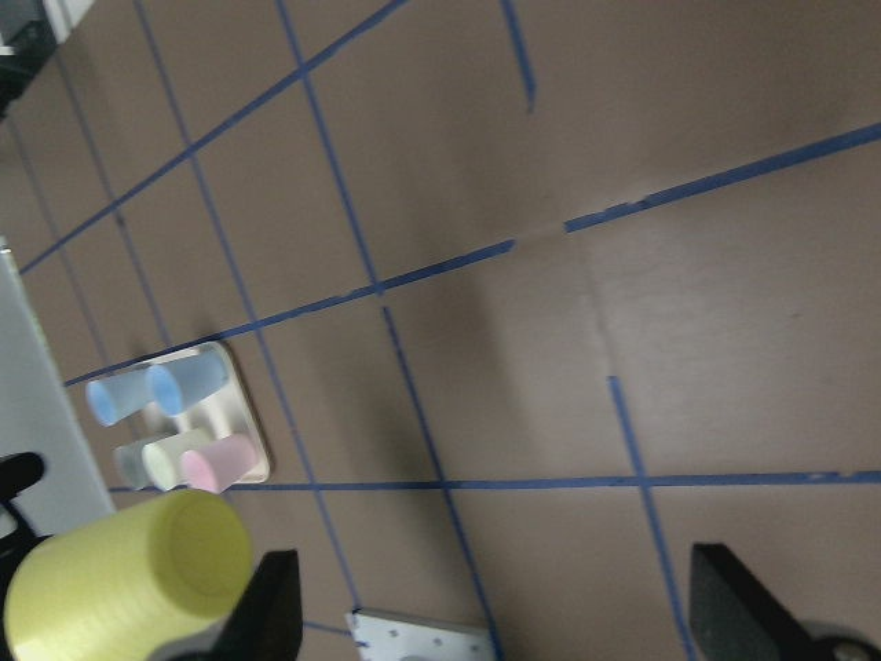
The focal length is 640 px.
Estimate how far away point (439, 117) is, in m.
0.58
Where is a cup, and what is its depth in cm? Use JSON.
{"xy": [212, 467], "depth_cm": 88.0}
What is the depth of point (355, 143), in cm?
65.1
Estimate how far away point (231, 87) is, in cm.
72.5
